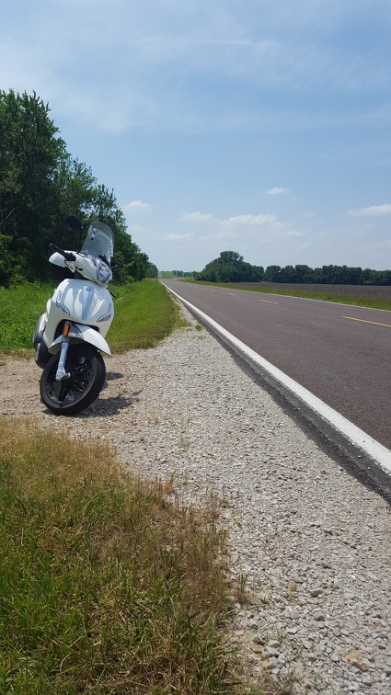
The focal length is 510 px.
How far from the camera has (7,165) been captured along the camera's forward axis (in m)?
39.0

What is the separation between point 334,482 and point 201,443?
1.12 m

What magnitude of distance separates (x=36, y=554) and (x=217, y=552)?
88 centimetres

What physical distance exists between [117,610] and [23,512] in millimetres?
948

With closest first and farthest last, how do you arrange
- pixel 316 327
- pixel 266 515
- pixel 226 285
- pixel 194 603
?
pixel 194 603 → pixel 266 515 → pixel 316 327 → pixel 226 285

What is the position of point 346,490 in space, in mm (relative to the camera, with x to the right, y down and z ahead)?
(974, 924, 3285)

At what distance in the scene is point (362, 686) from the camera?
1.77 metres

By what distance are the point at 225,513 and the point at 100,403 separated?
274cm

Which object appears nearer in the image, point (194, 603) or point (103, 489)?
point (194, 603)

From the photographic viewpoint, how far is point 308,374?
22.0ft

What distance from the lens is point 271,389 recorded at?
5.94m

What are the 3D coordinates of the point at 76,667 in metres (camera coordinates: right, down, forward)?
(-0.40, 1.09, 1.73)

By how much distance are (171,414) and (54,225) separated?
41083 mm

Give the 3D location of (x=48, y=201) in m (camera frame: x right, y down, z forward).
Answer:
(-12.19, -12.07, 42.12)

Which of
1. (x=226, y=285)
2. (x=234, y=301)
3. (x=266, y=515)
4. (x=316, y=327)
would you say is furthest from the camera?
(x=226, y=285)

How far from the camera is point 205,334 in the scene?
37.1 feet

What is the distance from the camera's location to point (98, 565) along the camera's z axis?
7.45 feet

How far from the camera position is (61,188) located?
1793 inches

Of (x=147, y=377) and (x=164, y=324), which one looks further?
(x=164, y=324)

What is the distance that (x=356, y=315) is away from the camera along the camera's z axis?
54.2 feet

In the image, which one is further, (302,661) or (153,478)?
(153,478)

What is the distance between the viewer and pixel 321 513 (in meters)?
2.99

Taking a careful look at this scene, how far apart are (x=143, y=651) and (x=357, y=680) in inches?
29.9
